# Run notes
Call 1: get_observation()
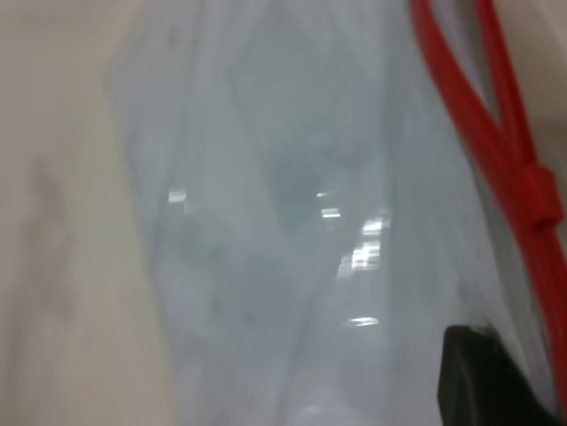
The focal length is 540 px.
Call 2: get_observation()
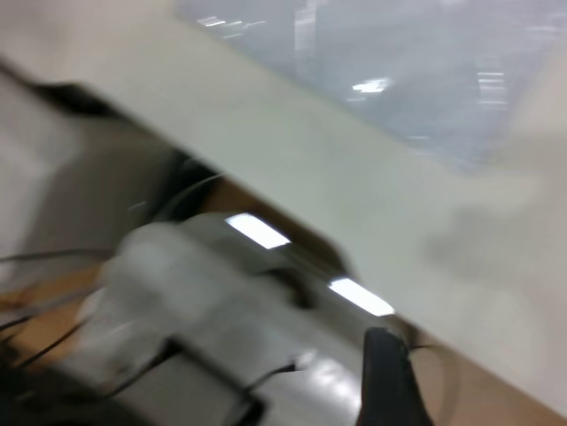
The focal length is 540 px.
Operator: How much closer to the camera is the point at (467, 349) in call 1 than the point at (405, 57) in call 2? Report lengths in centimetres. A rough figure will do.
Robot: 34
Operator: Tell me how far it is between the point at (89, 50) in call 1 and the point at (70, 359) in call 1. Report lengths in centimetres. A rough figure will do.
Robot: 21
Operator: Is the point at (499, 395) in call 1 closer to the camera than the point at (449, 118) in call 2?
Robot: yes
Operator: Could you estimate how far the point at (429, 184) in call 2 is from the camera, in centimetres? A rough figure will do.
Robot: 46
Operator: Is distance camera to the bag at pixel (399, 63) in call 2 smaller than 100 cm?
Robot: yes
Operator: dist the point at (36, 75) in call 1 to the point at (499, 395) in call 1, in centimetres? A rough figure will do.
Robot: 41
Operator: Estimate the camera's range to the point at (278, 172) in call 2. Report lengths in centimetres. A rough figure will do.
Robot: 50
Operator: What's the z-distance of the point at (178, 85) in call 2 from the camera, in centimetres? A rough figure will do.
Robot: 52
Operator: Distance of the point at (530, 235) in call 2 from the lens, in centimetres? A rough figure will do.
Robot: 44
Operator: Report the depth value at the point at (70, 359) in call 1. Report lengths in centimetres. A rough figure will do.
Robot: 36
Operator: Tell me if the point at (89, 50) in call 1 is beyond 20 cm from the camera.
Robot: yes
